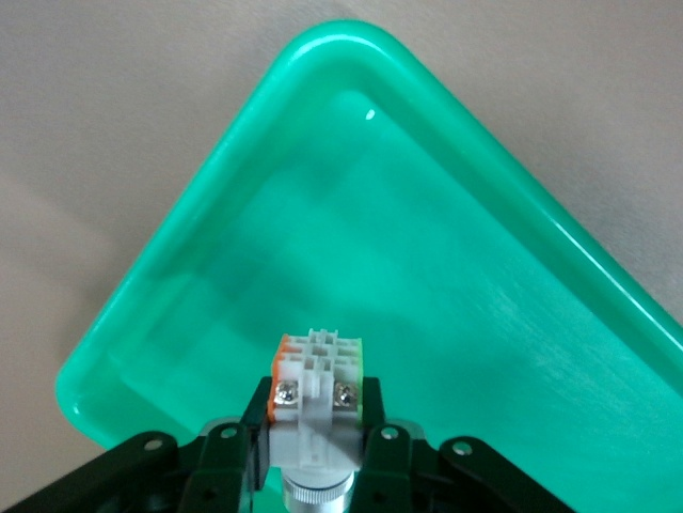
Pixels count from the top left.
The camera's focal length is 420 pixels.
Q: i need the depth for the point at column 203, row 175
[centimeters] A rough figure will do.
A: ~16 cm
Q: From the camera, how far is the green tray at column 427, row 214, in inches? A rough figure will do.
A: ~7 in
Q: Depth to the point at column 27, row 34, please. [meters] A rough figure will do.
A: ~0.17 m
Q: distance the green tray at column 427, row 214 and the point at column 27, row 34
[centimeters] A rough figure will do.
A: ~19 cm
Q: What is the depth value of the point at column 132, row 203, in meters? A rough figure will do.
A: ~0.20 m
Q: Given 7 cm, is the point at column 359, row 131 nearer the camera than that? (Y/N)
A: N
